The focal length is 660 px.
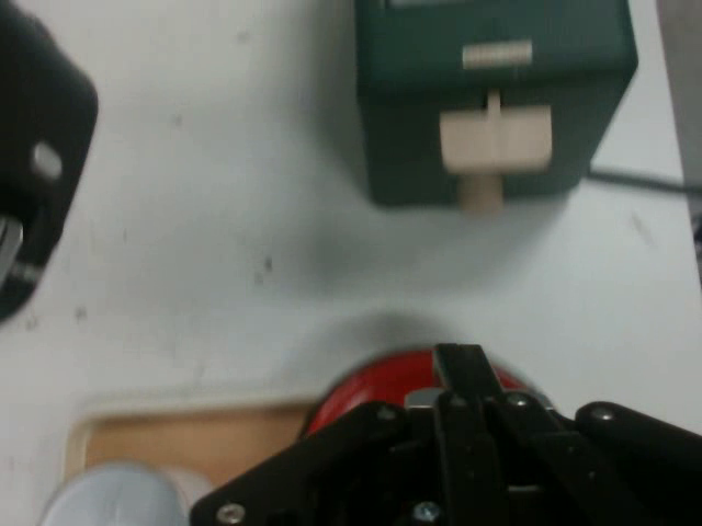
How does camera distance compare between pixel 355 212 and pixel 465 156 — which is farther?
pixel 355 212

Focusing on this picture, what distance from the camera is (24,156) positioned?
42.5cm

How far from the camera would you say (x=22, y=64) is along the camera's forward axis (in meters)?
0.411

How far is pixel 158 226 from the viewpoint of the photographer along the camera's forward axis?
0.470 m

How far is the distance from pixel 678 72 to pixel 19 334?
3.158 feet

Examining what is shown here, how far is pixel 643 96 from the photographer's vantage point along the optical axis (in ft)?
1.484

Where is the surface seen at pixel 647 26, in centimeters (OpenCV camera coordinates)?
(20.5, -16.4, 46.5)

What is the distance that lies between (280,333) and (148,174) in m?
0.155

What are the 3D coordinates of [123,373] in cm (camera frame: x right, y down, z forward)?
(-15.1, 7.4, 44.3)

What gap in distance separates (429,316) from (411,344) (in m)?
0.022

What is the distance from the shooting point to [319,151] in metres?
0.470

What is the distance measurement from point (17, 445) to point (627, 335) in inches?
15.63

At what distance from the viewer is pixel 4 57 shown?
394mm

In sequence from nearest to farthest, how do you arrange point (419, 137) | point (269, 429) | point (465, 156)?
point (465, 156) < point (419, 137) < point (269, 429)

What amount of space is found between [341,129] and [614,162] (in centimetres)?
18.6

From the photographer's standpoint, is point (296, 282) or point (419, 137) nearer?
point (419, 137)

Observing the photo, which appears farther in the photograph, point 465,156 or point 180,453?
point 180,453

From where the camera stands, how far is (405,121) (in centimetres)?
32.8

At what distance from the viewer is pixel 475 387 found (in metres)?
0.148

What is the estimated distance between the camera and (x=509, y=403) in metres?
0.138

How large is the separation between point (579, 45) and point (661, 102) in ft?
0.619

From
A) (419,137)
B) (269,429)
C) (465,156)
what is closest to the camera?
(465,156)

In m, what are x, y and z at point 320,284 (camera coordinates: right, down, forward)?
(-0.021, 0.015, 0.444)
